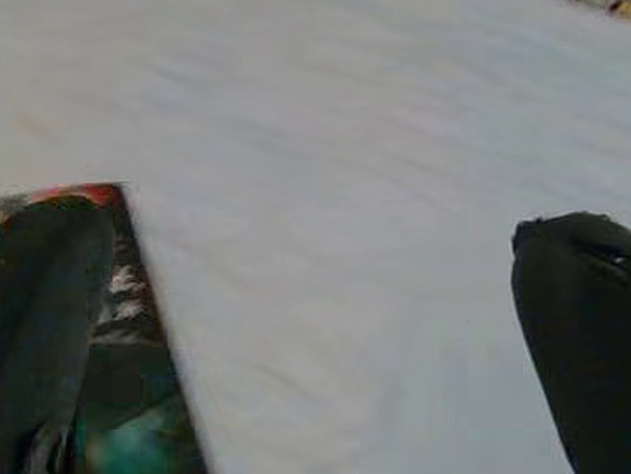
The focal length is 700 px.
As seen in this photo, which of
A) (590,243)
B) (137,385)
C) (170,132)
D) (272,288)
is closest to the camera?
(590,243)

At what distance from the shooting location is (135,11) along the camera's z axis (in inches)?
22.16

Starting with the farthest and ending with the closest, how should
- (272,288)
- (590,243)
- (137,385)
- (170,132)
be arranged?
(170,132) > (272,288) > (137,385) > (590,243)

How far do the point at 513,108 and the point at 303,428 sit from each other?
0.31 m

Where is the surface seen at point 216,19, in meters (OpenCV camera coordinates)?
(-0.083, -0.182, 0.568)

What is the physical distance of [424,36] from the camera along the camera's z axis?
0.58 metres

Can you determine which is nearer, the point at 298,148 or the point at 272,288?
the point at 272,288

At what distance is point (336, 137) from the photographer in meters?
0.47

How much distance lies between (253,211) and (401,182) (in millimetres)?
98

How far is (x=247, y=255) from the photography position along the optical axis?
376 millimetres

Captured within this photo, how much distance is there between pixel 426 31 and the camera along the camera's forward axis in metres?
0.59

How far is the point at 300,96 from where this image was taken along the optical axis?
1.626 ft

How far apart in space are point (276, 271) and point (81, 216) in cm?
28.1

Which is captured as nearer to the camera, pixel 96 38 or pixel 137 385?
pixel 137 385

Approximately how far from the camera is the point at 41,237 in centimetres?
8.1

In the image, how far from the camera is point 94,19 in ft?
1.79

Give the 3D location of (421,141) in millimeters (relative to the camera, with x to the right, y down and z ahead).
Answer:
(71, -65, 475)

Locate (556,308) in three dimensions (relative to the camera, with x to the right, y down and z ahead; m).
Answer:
(0.031, 0.009, 0.093)

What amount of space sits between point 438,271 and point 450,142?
123 millimetres

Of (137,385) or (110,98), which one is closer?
(137,385)

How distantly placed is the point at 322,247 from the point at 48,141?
187mm

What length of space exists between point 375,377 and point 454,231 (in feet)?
0.39

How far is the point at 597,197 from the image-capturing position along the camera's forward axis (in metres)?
0.46
